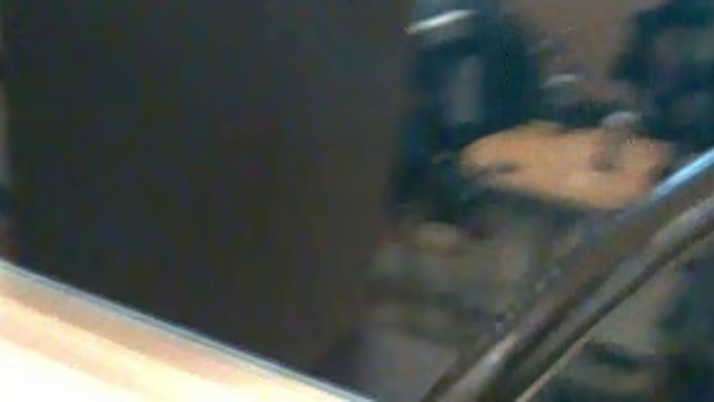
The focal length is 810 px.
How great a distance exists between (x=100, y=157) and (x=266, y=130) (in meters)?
0.206

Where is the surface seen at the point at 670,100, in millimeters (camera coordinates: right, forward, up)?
(279, 736, 87)

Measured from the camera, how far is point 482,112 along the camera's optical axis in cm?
80.2

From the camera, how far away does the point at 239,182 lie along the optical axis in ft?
2.935

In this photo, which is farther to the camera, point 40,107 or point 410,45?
point 40,107

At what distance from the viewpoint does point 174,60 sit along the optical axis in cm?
87.5

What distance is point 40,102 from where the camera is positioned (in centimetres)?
92.7

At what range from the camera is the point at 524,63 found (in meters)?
0.778

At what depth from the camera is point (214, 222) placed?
913 mm

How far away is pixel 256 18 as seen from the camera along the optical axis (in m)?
0.843

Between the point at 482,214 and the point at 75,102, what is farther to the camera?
the point at 75,102

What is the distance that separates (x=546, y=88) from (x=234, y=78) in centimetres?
32.0

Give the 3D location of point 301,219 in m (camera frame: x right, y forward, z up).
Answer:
(-0.061, 0.887, -0.022)

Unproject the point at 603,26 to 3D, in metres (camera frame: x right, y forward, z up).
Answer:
(0.220, 0.746, 0.154)

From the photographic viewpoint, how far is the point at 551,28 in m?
0.764

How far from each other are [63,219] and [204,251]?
182mm

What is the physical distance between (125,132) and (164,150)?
1.97 inches

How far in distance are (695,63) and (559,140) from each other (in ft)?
0.436

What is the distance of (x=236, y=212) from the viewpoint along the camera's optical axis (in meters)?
0.904

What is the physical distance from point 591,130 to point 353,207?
0.255m
